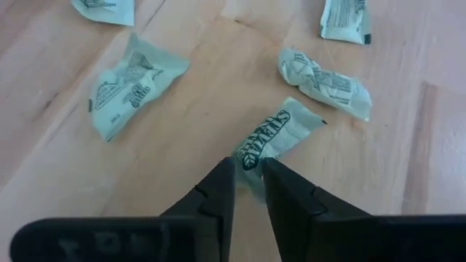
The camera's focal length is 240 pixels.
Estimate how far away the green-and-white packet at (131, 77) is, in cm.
12.6
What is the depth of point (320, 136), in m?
0.126
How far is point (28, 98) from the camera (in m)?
0.118
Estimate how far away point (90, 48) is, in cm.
13.0
